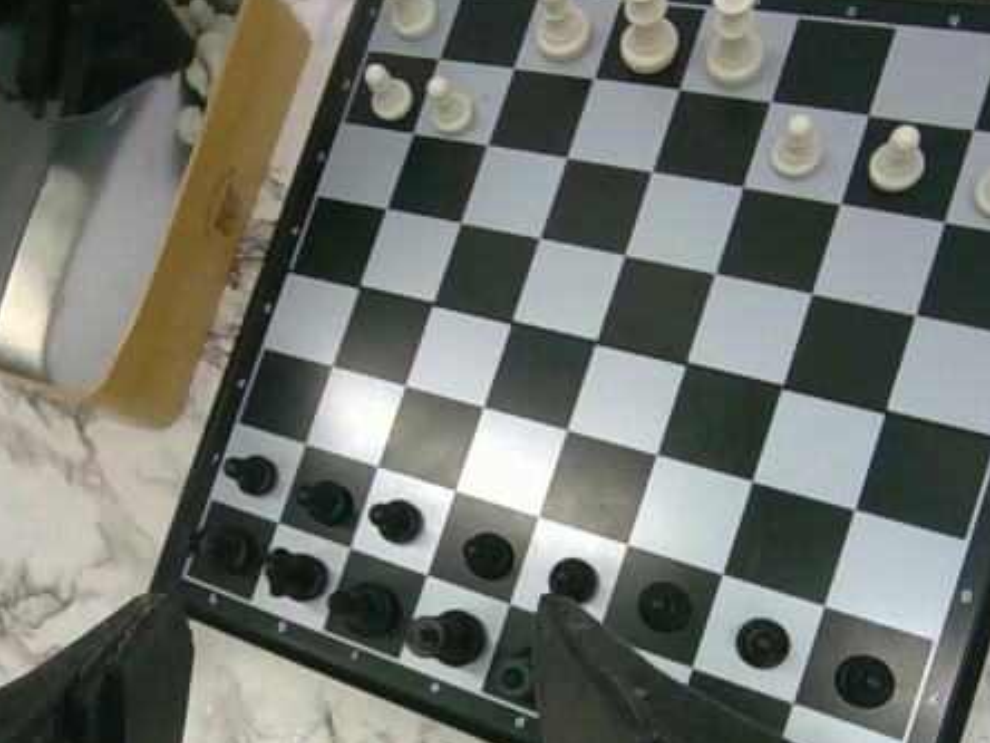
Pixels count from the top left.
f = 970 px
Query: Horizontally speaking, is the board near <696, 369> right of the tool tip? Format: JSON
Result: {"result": true}
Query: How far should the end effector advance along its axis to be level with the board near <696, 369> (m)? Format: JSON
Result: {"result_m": 0.159}
